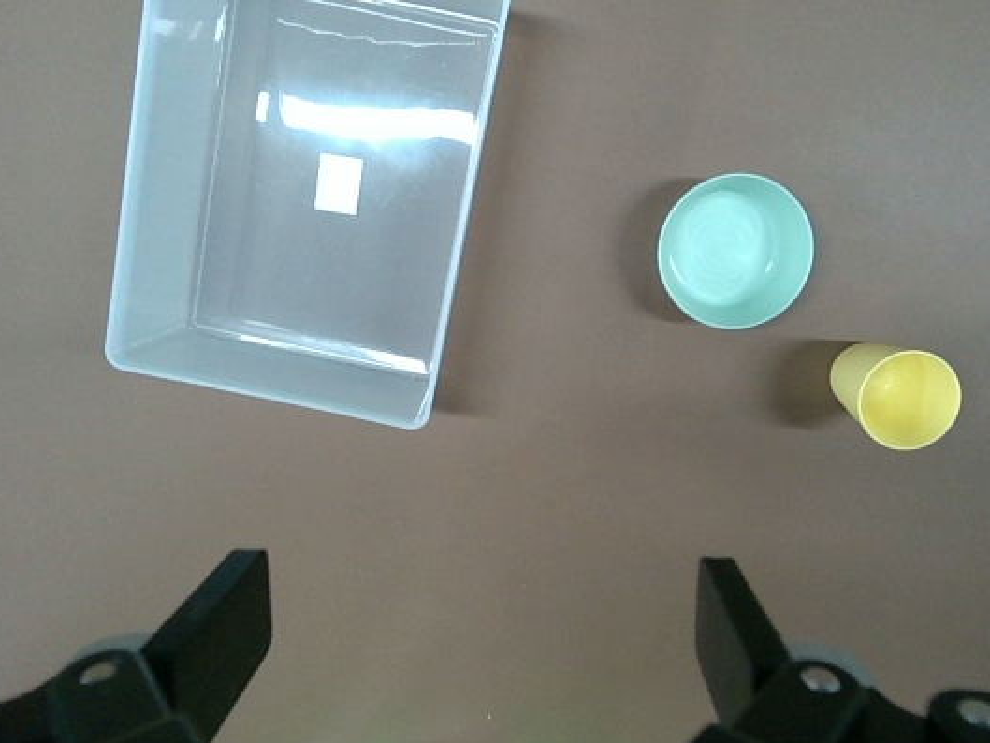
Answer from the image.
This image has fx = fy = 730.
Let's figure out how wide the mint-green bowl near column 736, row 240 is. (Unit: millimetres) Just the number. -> 118
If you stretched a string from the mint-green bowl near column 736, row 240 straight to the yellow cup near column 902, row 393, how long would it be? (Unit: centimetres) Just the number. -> 18.9
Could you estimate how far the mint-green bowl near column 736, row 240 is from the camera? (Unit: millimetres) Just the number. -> 599
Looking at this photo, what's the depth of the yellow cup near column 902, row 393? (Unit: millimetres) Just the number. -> 600
